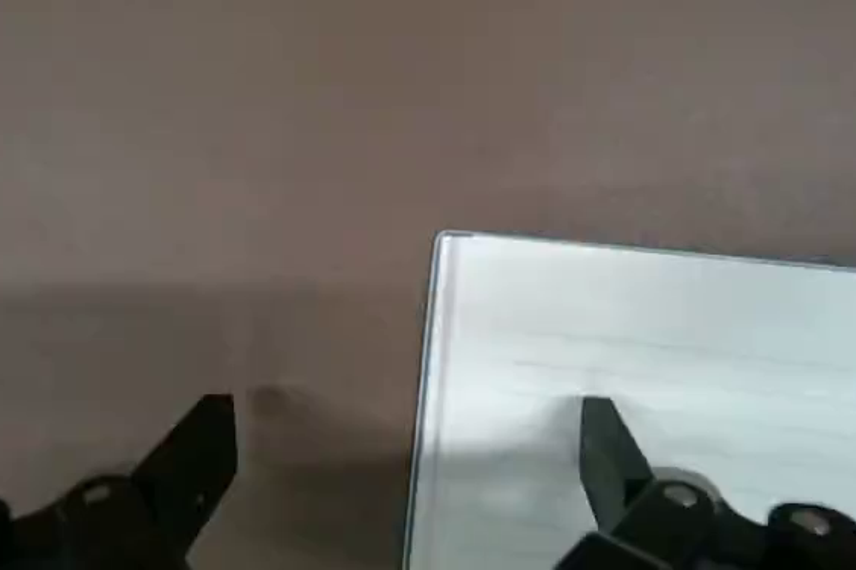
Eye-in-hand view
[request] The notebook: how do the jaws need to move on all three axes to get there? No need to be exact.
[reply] right by 90 mm, then up by 10 mm, then back by 7 mm
